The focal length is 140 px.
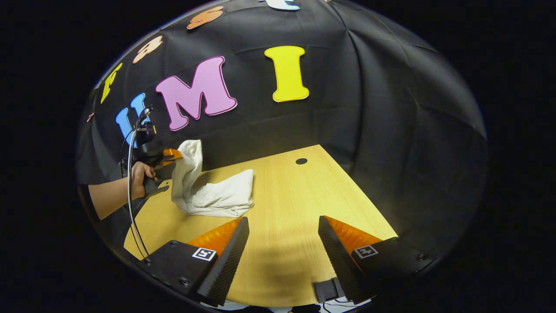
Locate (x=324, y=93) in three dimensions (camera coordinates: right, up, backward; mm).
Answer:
(211, 354, -559)

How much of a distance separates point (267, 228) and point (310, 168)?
334mm

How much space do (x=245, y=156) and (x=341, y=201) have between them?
538mm

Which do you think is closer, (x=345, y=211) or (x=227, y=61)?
(x=345, y=211)

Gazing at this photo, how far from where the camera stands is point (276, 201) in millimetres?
444

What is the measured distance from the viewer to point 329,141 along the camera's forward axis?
0.733 m

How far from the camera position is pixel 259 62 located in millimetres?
430

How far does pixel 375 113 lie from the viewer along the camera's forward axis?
51.8 centimetres

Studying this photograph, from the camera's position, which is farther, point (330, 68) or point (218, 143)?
point (218, 143)

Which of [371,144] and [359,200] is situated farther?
[371,144]

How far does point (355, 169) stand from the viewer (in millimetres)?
771

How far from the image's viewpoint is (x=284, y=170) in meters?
0.606

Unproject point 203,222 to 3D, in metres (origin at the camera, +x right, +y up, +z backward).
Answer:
(-0.273, -0.255, -0.399)

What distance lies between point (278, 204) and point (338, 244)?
36.4 cm

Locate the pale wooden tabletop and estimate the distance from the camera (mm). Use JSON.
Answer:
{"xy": [286, 208], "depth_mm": 406}

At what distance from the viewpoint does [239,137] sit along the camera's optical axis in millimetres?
647

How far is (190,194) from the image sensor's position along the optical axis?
0.513 m

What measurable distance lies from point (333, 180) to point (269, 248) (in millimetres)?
334
